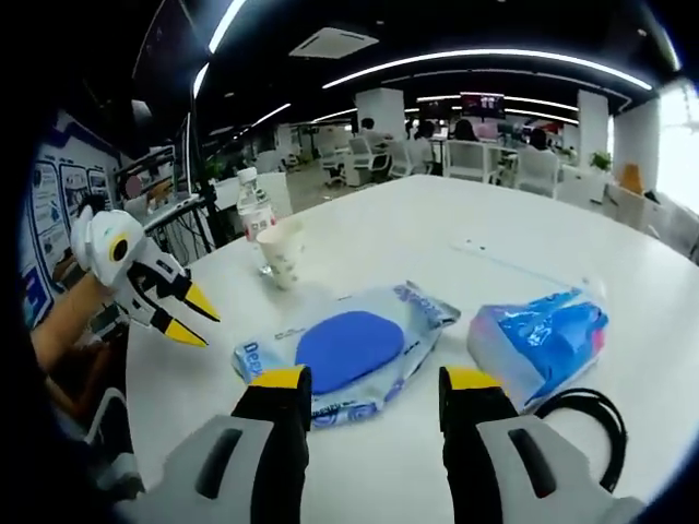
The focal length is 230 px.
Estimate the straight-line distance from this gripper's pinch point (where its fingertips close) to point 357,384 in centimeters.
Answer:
7.6

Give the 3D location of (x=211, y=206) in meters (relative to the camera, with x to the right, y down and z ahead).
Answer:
(-0.551, -0.206, 0.652)

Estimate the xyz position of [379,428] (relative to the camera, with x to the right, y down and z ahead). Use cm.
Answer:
(0.8, 13.0, 15.2)

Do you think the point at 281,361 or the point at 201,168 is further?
the point at 201,168

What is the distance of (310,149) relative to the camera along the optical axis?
5061 mm

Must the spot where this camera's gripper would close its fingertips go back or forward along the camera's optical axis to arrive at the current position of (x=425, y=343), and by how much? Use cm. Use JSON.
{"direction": "forward", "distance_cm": 6.8}

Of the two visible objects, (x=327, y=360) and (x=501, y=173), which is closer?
(x=327, y=360)

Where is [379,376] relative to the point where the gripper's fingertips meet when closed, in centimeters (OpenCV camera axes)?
(-0.2, 4.1, 5.8)

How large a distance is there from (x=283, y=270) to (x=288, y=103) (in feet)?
19.578

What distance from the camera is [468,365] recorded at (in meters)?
0.193

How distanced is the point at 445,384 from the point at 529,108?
5.892 m

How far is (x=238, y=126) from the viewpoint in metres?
4.125

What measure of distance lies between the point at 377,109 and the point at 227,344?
567.1 cm

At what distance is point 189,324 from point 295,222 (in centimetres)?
23.6

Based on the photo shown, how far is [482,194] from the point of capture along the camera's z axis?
0.675m

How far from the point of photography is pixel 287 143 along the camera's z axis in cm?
485.5

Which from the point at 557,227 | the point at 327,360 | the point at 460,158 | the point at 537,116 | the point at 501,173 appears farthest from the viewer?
the point at 537,116

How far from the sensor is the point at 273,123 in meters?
4.497

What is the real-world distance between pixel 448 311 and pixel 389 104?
224.09 inches

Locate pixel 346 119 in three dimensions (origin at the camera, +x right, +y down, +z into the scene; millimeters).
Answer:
(-560, -3663, 4941)

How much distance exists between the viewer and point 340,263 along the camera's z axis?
37.8cm

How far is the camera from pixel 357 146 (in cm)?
336.5

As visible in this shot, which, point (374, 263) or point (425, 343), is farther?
point (374, 263)

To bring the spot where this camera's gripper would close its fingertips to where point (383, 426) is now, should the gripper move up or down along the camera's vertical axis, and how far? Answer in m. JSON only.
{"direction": "down", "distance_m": 0.073}

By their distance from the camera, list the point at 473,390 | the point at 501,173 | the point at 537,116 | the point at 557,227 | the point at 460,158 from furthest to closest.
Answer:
the point at 537,116
the point at 501,173
the point at 460,158
the point at 557,227
the point at 473,390

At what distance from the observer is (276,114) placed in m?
4.412

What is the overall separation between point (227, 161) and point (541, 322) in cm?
584.7
